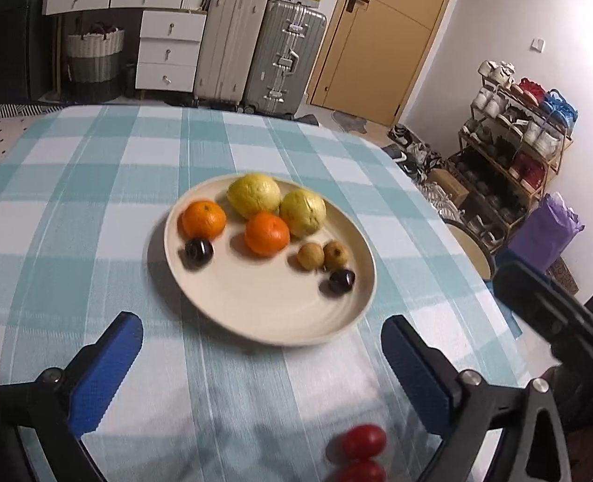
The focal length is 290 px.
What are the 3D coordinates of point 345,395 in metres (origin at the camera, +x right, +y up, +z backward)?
(0.050, -0.145, -0.240)

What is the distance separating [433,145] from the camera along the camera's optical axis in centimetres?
246.3

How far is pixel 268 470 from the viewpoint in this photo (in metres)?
0.171

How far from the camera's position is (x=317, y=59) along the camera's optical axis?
2.156 m

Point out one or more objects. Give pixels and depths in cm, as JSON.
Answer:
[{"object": "cream plate", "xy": [260, 312], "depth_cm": 26.8}]

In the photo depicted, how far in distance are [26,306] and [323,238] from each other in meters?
0.348

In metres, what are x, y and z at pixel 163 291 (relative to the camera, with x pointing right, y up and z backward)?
(-0.124, -0.049, -0.248)

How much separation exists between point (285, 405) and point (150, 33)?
189.6cm

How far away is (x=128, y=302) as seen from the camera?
225 millimetres

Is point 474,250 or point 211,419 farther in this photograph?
point 474,250

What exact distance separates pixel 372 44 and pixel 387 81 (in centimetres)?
44.0

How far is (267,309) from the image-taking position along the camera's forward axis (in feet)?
0.897

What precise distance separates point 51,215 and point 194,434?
0.287 metres

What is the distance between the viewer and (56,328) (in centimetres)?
17.6

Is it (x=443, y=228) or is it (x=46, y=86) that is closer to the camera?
(x=443, y=228)

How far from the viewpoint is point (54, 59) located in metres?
1.127

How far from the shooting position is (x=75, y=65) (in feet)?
3.880

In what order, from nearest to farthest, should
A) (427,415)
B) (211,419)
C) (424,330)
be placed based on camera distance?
(427,415) → (211,419) → (424,330)
